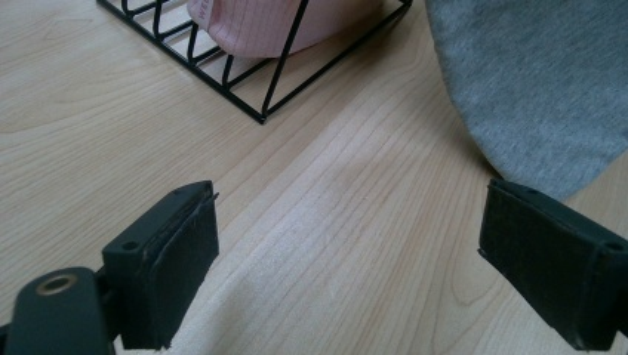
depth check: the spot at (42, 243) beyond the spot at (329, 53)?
nope

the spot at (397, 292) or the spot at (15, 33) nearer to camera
Looks like the spot at (397, 292).

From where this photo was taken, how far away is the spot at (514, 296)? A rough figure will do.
0.16 m.

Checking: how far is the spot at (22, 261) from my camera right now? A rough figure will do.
Depth: 0.14 m.

